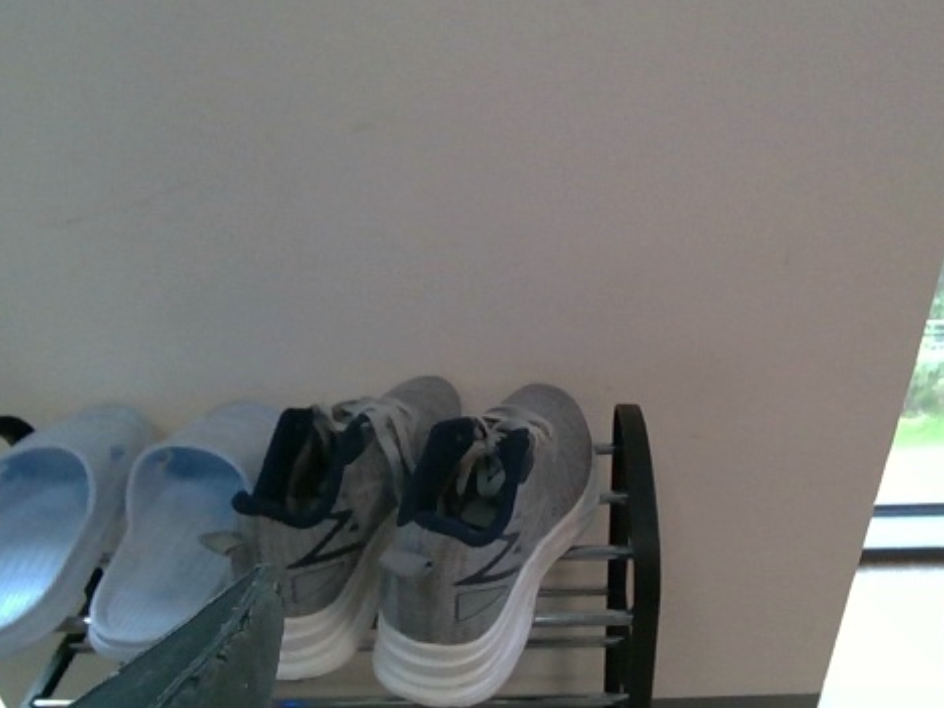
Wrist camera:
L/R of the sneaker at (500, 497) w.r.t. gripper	Left
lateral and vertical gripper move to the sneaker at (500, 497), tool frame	3.9 cm to the left, then 20.7 cm down
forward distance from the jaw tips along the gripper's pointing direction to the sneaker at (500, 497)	30.7 cm
